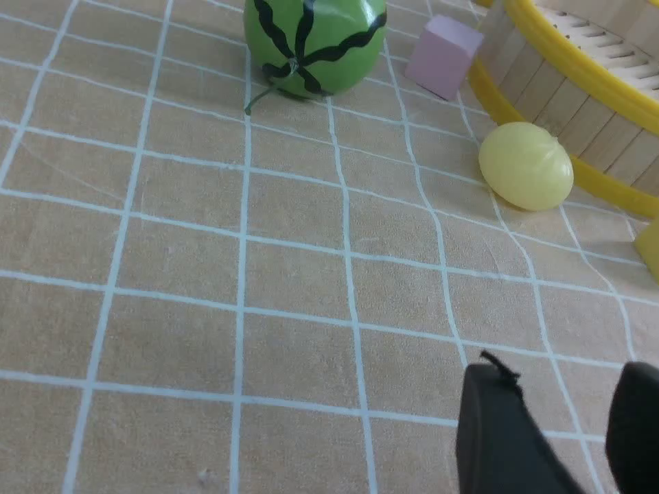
How far is point (162, 271) from me, looking through this camera?
23.6 centimeters
Who's closer to the camera, point (58, 184) or point (603, 235)?
Point (58, 184)
Could you estimate how far point (99, 115) is from the camera?
28.0 centimeters
farther from camera: point (481, 185) or point (162, 95)?
Point (481, 185)
How much distance separates the camera from point (253, 114)?
32.1 centimeters
Estimate the true distance between point (162, 271) and point (99, 115).
9.1 centimeters
How much distance lies between point (58, 184) and point (162, 95), point to point?
8.3 centimeters
